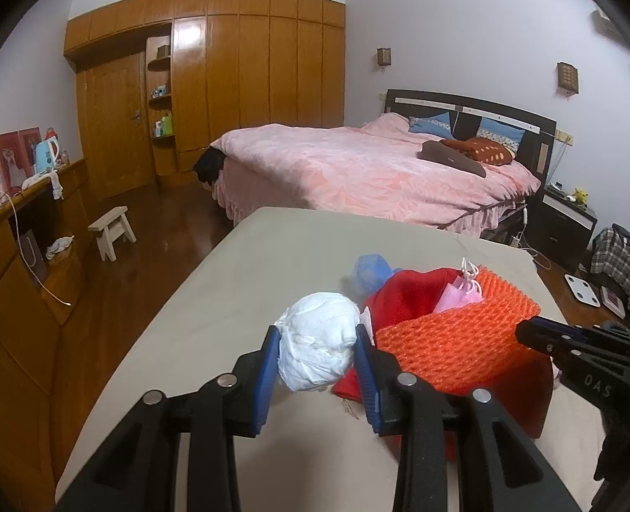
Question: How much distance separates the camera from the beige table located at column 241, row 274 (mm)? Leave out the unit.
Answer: 333

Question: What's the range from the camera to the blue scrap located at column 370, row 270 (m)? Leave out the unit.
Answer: 0.270

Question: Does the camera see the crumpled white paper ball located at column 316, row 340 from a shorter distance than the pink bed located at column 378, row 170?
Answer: yes

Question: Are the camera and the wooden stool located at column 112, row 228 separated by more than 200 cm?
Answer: no

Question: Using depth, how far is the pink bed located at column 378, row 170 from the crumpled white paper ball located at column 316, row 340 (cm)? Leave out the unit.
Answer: 67.9

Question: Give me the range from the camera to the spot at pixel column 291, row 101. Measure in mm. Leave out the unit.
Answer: 2794

